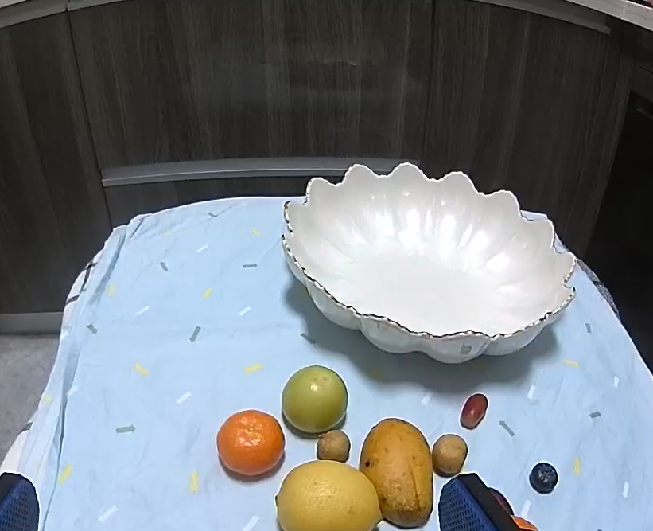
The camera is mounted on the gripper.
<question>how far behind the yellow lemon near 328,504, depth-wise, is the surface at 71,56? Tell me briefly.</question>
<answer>The gap is 44.5 centimetres.</answer>
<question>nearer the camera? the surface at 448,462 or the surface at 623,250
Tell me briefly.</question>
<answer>I'd say the surface at 448,462.</answer>
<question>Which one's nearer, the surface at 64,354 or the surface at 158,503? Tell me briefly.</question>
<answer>The surface at 158,503 is closest.</answer>
